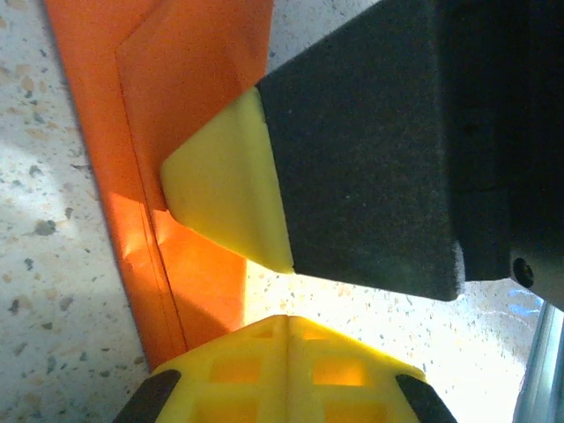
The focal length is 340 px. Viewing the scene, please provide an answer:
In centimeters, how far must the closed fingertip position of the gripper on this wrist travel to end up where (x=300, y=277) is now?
2.6

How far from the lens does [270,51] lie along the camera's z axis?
0.424 ft

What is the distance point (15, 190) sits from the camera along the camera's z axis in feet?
0.226

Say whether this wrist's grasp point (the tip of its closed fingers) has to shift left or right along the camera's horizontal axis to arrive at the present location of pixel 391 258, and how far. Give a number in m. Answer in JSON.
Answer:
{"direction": "right", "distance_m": 0.018}

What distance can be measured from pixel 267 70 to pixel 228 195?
0.248 ft

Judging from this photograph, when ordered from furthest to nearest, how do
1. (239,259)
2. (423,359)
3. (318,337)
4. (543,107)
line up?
(423,359) → (239,259) → (318,337) → (543,107)

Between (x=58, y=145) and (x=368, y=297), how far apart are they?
4.53 inches

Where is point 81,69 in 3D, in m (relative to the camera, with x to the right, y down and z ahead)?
(-0.047, -0.033, 0.080)

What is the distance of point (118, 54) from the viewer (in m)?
0.087

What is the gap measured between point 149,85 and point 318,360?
81mm

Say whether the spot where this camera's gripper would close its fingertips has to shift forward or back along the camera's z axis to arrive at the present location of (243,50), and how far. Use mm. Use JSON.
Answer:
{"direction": "forward", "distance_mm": 25}

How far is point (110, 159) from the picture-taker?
0.081 meters

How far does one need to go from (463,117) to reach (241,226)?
4.3 centimetres

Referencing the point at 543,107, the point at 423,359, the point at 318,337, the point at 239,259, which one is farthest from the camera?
the point at 423,359

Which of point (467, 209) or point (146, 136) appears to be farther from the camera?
point (146, 136)

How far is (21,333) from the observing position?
0.065 meters

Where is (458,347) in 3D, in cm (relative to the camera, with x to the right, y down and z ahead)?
(9.2, 7.1, 17.7)

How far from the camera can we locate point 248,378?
0.237 ft

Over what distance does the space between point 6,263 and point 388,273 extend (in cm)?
7.2

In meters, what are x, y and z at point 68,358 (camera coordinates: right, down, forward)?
(-0.043, 0.030, 0.069)

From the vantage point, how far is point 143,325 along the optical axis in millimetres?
79

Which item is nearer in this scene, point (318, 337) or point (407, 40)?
point (407, 40)

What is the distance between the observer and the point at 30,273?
2.66 inches

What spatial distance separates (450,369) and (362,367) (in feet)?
0.425

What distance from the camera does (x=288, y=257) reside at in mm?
66

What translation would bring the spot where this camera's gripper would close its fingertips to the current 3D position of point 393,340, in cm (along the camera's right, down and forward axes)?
(4.5, 2.0, 4.9)

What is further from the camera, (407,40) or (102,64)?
(102,64)
